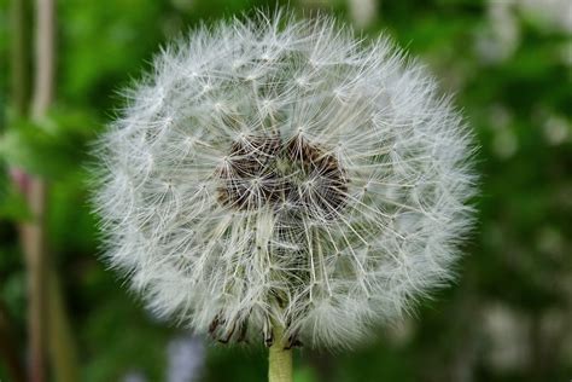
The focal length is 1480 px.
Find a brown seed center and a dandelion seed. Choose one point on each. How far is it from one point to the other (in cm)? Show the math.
Brown seed center: at (282, 177), depth ≈ 17.1 cm
Dandelion seed: at (286, 181), depth ≈ 17.2 cm
Gap in the image plane ≈ 0.1 cm
Depth gap = 17.2 − 17.1 = 0.1 cm
Distance = √(gap in the image plane² + depth gap²) = √(0.1² + 0.1²) = 0.1 cm
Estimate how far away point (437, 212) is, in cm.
18.0
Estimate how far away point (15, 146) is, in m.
0.220
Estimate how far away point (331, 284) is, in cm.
17.2
